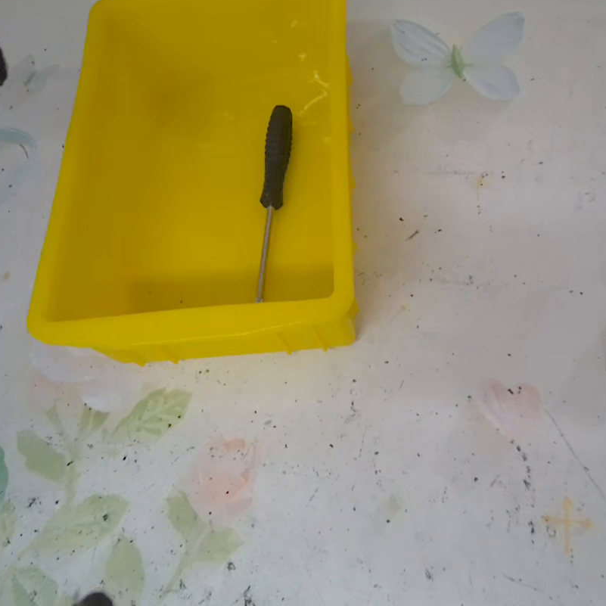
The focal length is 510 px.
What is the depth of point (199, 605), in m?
0.285
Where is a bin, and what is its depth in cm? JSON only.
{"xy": [188, 338], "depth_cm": 25.9}
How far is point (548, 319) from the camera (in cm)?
31.1
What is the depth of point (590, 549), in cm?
26.7
